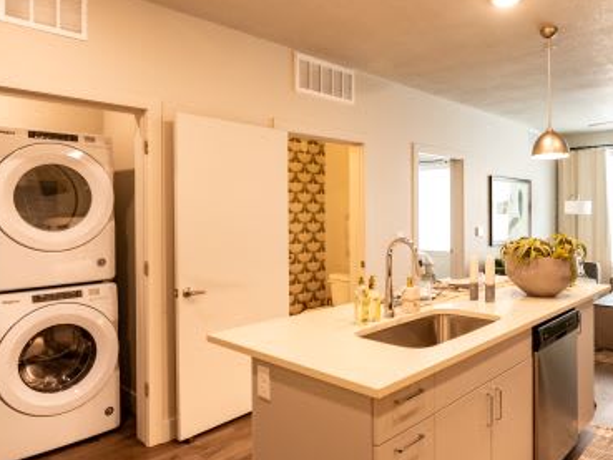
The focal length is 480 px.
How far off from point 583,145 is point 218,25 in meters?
6.11

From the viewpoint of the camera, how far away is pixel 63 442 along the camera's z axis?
2979 mm

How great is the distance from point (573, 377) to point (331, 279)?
3.21m

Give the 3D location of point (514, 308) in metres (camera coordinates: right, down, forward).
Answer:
(1.05, 0.40, 2.27)

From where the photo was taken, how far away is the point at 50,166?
3.11 metres

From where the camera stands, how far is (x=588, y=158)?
6.81 m

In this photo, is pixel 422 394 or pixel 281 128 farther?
pixel 281 128

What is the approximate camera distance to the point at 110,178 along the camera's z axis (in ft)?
10.5

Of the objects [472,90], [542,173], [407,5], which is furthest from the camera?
[542,173]

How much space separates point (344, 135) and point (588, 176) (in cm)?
494

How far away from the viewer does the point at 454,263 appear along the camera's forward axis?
213 inches

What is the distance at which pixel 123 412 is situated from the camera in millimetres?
3551

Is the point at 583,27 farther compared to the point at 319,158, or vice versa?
the point at 319,158

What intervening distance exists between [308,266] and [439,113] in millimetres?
2191

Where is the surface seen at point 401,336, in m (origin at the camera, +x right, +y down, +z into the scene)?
(0.44, 0.49, 2.15)

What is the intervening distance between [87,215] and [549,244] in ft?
9.00

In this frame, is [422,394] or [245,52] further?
[245,52]

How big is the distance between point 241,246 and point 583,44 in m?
2.83

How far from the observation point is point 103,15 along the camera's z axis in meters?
2.85

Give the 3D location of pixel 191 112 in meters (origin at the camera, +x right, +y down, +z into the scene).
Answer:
(-0.69, -0.73, 3.17)

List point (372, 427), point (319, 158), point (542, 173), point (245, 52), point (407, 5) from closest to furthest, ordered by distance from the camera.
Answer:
point (372, 427) < point (407, 5) < point (245, 52) < point (319, 158) < point (542, 173)

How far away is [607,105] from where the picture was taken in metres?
5.02

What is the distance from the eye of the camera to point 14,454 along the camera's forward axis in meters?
2.82
